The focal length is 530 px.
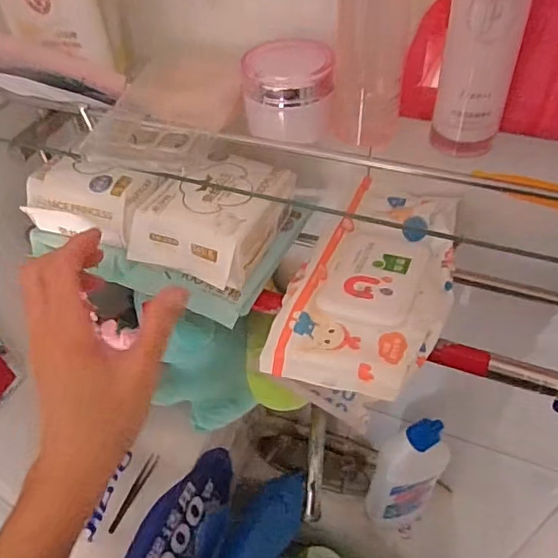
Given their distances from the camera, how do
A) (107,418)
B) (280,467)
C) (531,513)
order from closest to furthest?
(107,418) → (280,467) → (531,513)

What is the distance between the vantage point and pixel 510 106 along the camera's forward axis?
365mm

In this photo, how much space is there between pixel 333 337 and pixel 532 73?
0.218 metres

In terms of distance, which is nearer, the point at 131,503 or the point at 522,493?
the point at 131,503

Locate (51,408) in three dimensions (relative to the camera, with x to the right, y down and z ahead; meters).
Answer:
(-0.136, 0.078, 0.316)

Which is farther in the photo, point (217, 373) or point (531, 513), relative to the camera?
point (531, 513)

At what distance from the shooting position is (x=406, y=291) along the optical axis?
0.377 m

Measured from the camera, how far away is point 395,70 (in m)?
0.340

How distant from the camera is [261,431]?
80.9 cm

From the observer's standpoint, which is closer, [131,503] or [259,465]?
[131,503]

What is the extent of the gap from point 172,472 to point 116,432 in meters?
0.314

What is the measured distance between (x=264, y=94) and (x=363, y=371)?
197mm

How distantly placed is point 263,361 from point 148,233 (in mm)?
127

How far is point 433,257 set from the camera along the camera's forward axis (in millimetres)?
405

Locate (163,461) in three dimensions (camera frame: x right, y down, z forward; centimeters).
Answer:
(-13.4, 21.2, 61.2)

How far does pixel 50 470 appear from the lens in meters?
0.316

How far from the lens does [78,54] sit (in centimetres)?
40.9

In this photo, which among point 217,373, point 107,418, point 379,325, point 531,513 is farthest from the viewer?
point 531,513

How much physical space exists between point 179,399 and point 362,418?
0.276 m

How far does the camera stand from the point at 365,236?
16.91 inches

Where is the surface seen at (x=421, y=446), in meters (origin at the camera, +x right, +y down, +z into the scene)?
(0.161, 0.189, 0.593)

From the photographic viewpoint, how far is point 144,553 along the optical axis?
0.563 meters

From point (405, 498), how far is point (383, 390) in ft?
1.357
